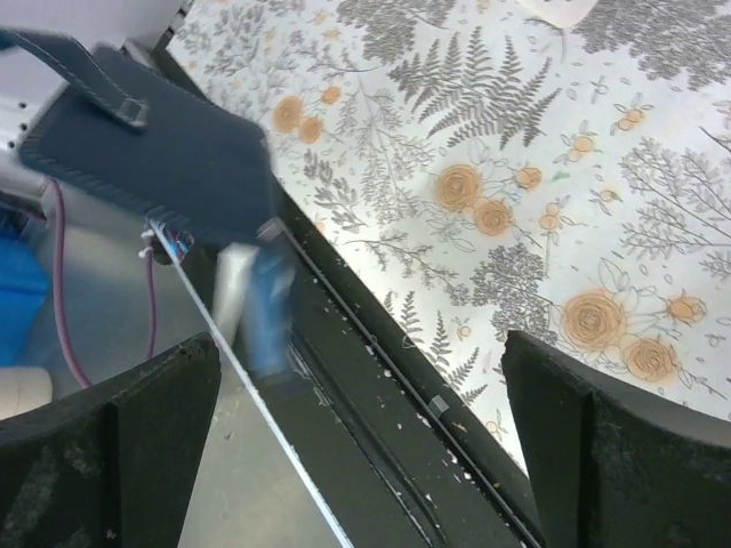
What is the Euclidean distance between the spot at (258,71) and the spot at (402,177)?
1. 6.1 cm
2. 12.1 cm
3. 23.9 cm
3
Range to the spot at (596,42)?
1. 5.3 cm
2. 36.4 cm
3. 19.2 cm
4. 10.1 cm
2
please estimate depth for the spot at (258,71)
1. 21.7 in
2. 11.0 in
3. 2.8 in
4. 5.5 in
1
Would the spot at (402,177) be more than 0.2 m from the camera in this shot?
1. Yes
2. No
1
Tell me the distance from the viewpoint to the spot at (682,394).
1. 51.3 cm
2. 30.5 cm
2
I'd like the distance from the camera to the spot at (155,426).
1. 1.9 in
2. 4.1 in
2
